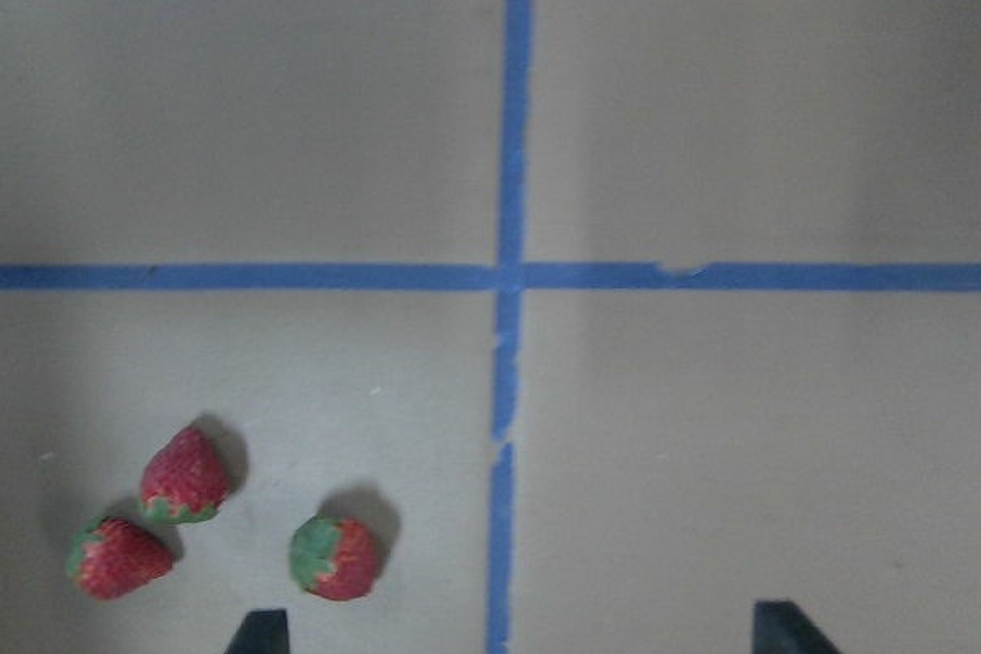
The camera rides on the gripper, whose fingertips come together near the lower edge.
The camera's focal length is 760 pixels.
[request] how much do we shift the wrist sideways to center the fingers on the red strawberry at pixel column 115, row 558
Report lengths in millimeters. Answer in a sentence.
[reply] The lateral move that lines the hand up with the red strawberry at pixel column 115, row 558 is 144 millimeters left.
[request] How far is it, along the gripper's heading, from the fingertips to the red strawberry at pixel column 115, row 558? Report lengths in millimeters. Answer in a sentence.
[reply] The gripper's remaining advance to be level with the red strawberry at pixel column 115, row 558 is 126 millimeters.
